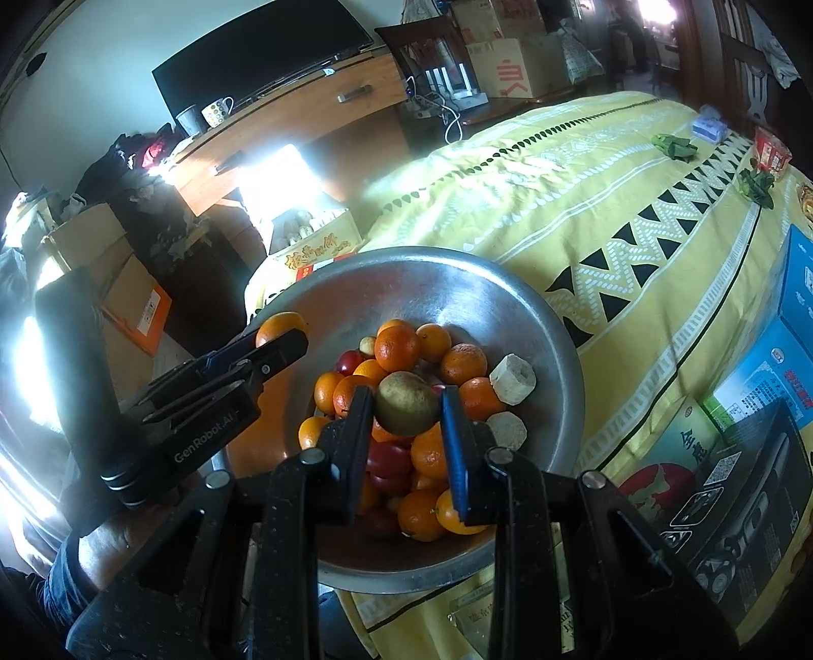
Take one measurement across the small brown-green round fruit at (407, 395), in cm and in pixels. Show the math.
Actual size ≈ 2.5 cm
Opposite edges: (406, 437), (408, 371)
Apparent size = sqrt((408 - 406)^2 + (437 - 371)^2) = 66 px
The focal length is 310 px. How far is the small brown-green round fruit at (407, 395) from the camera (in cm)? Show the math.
Distance = focal length * actual size / apparent size = 310 * 2.5 / 66 = 11.7 cm
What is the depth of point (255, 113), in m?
0.693
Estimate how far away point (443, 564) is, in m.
0.133
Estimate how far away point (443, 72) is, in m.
1.048
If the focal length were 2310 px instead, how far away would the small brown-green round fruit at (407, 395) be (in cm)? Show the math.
Distance = focal length * actual size / apparent size = 2310 * 2.5 / 66 = 87.5 cm
